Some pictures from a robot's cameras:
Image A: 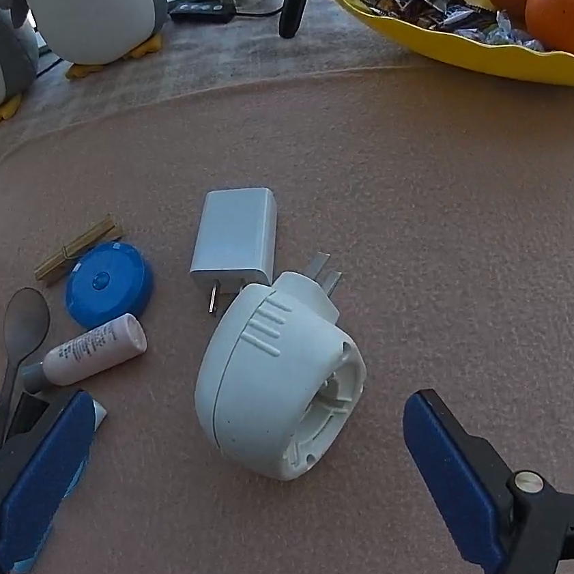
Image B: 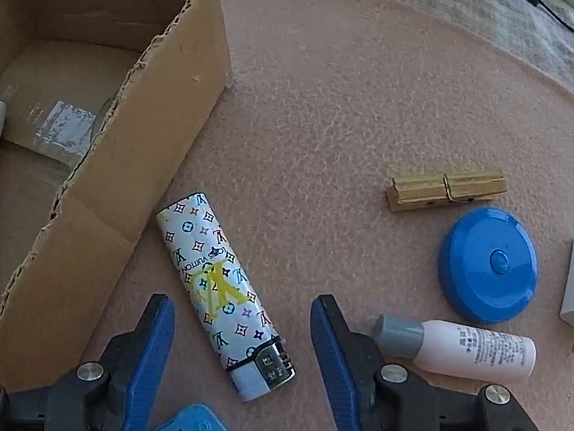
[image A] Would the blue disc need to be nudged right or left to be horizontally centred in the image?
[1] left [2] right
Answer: [2] right
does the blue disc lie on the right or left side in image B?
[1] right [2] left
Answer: [1] right
